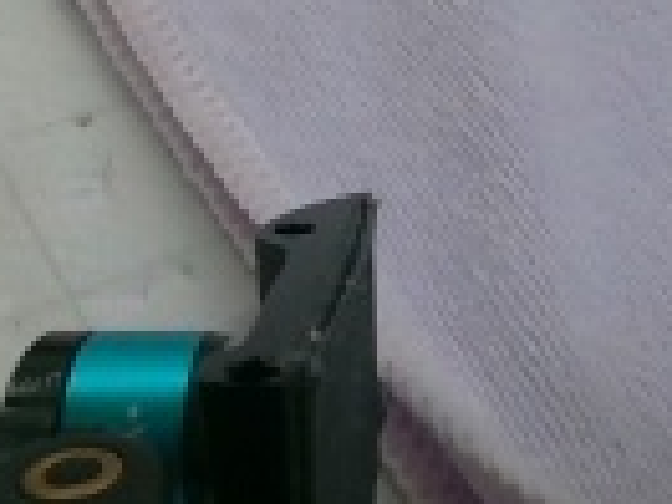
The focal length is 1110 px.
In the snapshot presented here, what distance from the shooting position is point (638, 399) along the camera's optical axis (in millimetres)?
129

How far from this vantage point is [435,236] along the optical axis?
0.457 feet

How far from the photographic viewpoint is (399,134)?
14.8 cm

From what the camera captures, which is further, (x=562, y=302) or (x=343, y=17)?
(x=343, y=17)

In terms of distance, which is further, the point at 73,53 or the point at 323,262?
the point at 73,53

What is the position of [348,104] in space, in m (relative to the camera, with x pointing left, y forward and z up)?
(-0.002, 0.151, 0.020)

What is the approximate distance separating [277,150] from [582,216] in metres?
0.041

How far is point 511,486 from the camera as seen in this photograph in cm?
12.0

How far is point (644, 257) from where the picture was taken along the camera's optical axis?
0.464 ft

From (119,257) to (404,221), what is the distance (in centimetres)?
3.5

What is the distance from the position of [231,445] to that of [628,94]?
10.5cm

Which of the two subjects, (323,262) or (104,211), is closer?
(323,262)

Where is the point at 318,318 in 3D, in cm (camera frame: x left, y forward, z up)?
(0.1, 7.9, -0.5)

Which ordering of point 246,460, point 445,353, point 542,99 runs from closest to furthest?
point 246,460 < point 445,353 < point 542,99

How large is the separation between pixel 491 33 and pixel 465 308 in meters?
0.049

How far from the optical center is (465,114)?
0.152m

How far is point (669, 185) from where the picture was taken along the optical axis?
150 mm

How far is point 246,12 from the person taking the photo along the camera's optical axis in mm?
158

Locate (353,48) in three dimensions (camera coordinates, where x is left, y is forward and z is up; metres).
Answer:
(-0.003, 0.157, 0.029)

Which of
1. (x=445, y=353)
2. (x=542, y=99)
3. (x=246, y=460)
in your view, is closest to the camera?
(x=246, y=460)

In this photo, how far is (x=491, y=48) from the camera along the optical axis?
0.527ft

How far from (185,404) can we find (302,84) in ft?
0.266

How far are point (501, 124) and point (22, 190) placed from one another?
0.063m
